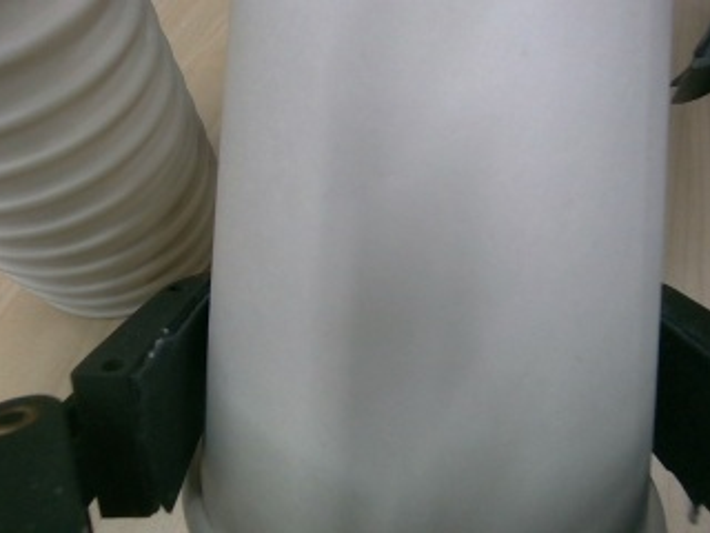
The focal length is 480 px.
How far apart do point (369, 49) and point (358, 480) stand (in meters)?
0.052

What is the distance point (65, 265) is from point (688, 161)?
263 millimetres

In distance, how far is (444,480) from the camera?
0.059 meters

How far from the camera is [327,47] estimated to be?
0.184ft

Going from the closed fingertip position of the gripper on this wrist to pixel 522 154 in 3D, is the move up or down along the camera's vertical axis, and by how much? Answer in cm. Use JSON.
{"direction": "up", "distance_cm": 2.0}

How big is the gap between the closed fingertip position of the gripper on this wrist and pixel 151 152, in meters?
0.085

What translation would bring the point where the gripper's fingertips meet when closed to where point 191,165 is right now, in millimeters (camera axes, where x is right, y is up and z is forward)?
(-66, 41, 49)

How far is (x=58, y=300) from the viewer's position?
0.565 feet

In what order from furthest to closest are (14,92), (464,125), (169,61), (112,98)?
(169,61) → (112,98) → (14,92) → (464,125)

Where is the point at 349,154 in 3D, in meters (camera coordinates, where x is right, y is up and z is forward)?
(-0.001, 0.013, 0.058)

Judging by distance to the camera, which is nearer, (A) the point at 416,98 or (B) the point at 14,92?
(A) the point at 416,98

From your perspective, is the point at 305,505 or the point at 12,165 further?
the point at 12,165

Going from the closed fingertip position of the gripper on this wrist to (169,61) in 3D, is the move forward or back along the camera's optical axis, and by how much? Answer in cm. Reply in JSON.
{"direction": "forward", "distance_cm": 2.9}

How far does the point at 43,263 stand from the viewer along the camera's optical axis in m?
0.145

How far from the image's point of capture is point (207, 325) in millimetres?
84

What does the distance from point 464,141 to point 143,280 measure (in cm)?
14.7

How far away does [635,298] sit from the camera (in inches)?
2.38

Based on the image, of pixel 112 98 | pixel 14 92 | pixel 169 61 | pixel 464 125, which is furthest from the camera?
pixel 169 61

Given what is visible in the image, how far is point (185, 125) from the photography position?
153 mm

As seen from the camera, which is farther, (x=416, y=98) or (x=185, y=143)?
(x=185, y=143)

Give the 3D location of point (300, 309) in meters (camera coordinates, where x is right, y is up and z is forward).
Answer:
(-0.007, -0.005, 0.061)

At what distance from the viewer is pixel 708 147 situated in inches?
8.94

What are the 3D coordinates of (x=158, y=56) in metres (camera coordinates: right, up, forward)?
(-0.054, 0.057, 0.132)

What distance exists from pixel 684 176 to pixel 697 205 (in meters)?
0.016

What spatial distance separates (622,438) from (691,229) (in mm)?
188

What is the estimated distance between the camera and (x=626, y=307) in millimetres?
60
